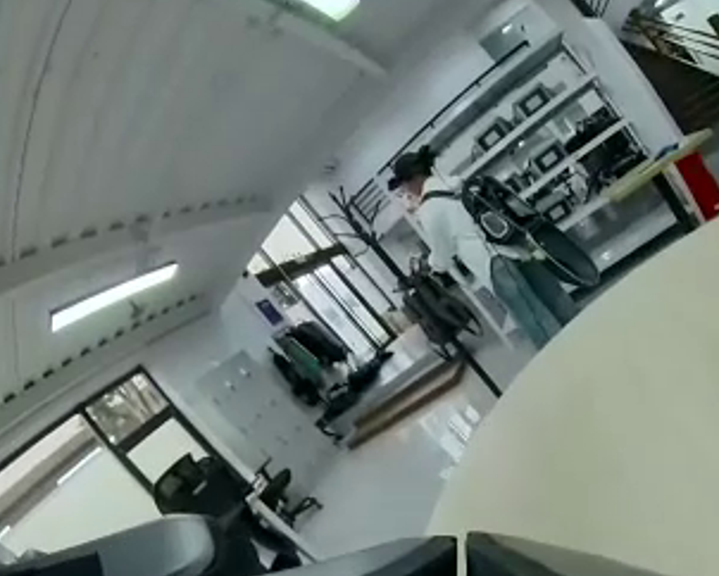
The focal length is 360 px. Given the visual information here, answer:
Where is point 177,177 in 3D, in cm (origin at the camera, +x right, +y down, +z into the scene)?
(-154.4, -94.5, 307.3)

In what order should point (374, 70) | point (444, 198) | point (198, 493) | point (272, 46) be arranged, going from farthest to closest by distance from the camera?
point (374, 70) → point (272, 46) → point (444, 198) → point (198, 493)

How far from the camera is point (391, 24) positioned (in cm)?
304.3

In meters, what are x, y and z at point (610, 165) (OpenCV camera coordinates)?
(2.068, -1.163, 2.608)

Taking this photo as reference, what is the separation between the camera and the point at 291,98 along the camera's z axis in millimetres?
3252

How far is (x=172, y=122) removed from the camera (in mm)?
2529

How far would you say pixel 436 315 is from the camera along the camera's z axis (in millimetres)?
2237

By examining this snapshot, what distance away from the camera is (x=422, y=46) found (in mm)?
3250

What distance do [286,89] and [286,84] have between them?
5.7 cm

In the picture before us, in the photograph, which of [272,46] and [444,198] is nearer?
[444,198]

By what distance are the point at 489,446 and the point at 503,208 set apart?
1614 mm

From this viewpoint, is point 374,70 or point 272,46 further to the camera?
point 374,70

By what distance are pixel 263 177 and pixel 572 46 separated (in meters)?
3.310

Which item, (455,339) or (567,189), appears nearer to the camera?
(455,339)

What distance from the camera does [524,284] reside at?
5.895 ft

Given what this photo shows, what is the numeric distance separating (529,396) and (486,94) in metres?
2.952

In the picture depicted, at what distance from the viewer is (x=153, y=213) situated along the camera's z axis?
3.206 meters

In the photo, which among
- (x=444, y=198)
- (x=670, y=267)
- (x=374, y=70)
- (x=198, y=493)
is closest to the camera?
(x=670, y=267)

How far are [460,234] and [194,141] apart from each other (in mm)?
2250

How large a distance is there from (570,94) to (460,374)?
8.965ft

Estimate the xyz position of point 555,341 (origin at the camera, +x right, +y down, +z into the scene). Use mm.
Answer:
(378, 96, 625)

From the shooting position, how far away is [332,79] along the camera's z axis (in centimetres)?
335.8

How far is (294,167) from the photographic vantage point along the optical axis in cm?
423.8
